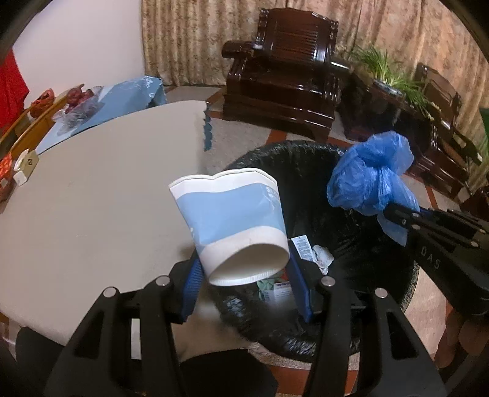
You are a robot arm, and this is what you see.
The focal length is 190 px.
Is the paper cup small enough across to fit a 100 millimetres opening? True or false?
True.
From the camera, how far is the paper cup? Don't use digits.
One hundred nine millimetres.
